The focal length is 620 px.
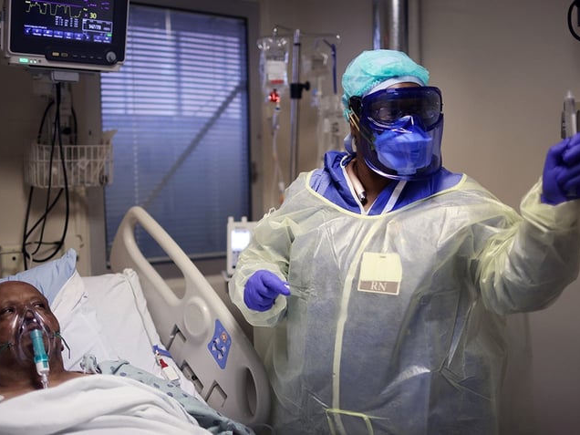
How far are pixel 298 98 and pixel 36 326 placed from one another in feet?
4.88

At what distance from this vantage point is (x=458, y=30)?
7.45 feet

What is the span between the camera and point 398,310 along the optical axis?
151 cm

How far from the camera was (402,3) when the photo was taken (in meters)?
2.34

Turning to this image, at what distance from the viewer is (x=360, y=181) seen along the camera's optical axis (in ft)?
5.71

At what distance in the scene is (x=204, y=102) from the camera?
297 cm

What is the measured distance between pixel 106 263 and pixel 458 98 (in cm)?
163

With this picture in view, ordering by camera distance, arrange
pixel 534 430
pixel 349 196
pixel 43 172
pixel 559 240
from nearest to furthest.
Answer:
pixel 559 240
pixel 349 196
pixel 534 430
pixel 43 172

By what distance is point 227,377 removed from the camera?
1878mm

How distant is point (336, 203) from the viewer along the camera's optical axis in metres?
1.71

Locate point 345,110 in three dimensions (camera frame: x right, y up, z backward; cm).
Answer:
(16, 31, -178)

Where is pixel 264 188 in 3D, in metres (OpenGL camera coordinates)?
(-0.13, 0.15, -3.10)

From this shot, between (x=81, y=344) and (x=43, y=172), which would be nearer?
(x=81, y=344)

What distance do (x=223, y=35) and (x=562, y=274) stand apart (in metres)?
2.16

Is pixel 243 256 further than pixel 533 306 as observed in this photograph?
Yes

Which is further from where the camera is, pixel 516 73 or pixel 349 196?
pixel 516 73

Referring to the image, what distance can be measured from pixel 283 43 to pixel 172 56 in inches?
21.8

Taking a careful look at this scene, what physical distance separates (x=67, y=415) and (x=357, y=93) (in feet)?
3.55

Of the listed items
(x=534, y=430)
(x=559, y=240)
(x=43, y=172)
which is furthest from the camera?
(x=43, y=172)

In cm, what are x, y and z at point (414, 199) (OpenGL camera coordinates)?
(33, 5, -162)

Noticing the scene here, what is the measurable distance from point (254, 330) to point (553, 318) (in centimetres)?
97

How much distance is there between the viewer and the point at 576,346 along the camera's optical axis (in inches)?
77.3

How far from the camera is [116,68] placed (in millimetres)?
2214
